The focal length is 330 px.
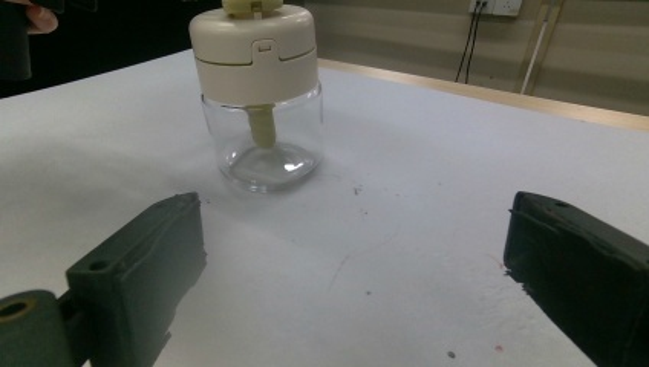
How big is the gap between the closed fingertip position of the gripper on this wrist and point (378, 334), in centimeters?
7.7

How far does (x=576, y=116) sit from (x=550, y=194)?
8.19 inches

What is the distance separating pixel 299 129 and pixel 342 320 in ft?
0.402

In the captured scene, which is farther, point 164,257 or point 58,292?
point 58,292

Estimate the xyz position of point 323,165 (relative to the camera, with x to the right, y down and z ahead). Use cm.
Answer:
(0.0, -1.5, 27.2)

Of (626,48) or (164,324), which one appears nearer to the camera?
(164,324)

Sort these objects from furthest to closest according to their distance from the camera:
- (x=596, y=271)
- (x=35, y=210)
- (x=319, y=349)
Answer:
(x=35, y=210)
(x=319, y=349)
(x=596, y=271)

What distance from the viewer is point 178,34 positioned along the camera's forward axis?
2.848 ft

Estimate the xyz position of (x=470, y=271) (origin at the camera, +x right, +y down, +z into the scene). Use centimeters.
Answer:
(8.1, 4.8, 18.3)

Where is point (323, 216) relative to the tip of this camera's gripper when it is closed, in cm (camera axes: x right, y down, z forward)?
(-0.9, 1.3, 11.0)

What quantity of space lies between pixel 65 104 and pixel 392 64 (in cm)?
133.8

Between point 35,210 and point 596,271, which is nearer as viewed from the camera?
point 596,271

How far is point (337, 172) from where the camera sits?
0.264 metres

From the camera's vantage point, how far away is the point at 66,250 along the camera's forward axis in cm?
20.4

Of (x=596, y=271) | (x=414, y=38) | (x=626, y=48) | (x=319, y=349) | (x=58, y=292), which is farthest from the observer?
(x=414, y=38)

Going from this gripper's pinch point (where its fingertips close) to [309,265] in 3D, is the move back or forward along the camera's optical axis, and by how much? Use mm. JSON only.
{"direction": "forward", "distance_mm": 77}

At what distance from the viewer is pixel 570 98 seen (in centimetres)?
122.2

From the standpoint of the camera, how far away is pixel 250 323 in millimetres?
161

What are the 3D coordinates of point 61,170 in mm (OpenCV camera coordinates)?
(-220, -12, 277)

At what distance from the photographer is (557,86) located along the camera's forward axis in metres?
1.225

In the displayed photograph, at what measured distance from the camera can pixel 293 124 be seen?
0.714 ft

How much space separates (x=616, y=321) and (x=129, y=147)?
342mm

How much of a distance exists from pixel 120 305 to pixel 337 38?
1.661 m

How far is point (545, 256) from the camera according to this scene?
0.076m

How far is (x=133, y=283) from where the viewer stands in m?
0.060

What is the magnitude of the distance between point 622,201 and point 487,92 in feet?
0.847

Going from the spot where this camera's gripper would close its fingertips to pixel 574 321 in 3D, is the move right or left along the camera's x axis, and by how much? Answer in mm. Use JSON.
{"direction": "right", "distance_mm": 44}
